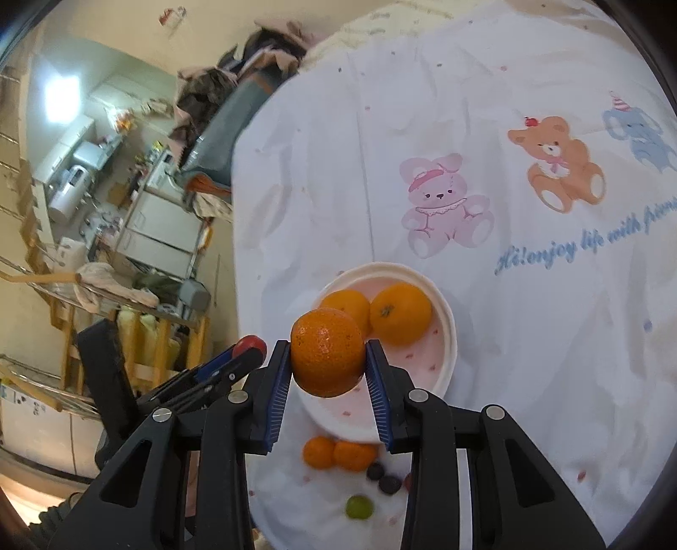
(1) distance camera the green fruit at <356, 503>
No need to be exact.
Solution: I'd say 201 mm.
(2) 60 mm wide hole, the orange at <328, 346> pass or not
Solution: Yep.
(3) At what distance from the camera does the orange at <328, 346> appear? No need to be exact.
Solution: Maybe 106 mm.
